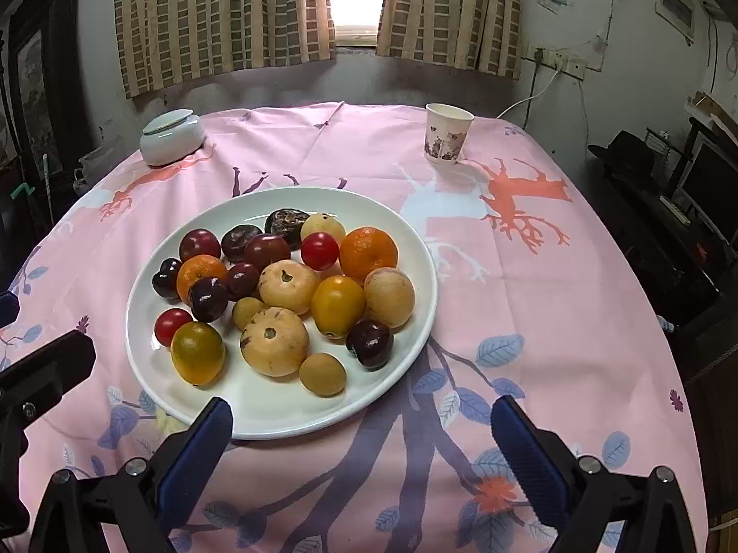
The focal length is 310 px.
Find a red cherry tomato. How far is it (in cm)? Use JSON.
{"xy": [320, 250], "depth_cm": 23.1}
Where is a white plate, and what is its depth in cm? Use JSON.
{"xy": [270, 409], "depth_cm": 18.8}
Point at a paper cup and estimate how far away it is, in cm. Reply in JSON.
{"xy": [448, 124], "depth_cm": 36.5}
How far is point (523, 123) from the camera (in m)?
0.91
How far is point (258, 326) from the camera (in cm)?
19.2
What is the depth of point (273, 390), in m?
0.20
